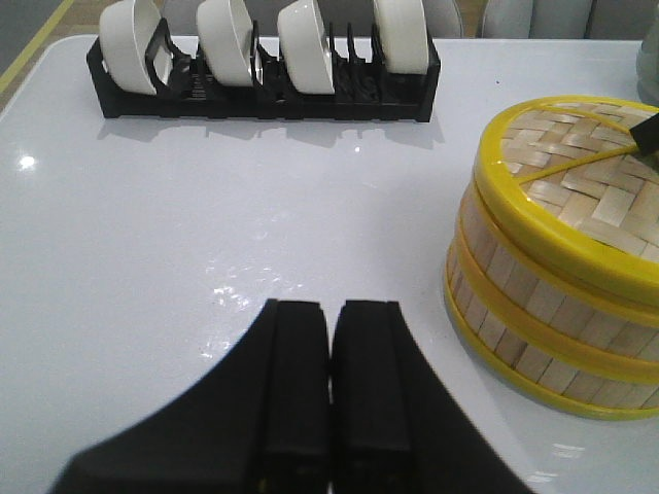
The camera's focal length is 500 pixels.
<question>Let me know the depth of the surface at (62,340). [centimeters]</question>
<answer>The surface at (62,340) sits about 40.0 cm away.</answer>
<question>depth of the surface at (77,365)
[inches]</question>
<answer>Estimated at 15.2 in.</answer>
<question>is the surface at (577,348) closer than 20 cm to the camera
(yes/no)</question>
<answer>No.</answer>
